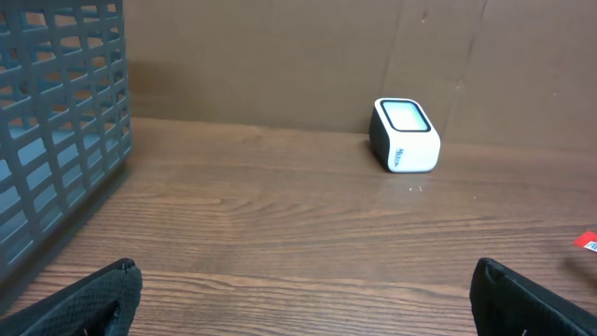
Is pixel x=220, y=192 further away from the camera than pixel x=514, y=72? Return JSON.

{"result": false}

Compare the depth of pixel x=289, y=116 and pixel x=533, y=194. Which is farther? Return JSON.

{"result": "pixel x=289, y=116"}

I'd like to know which is nearer the camera: pixel x=227, y=88 or pixel x=405, y=292. Return JSON.

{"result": "pixel x=405, y=292"}

Is pixel x=523, y=21 more distant from the camera than 800 millimetres? Return JSON.

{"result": false}

What is the direct line distance between pixel x=533, y=194 and pixel x=220, y=192, in millimeters? Return JSON.

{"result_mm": 483}

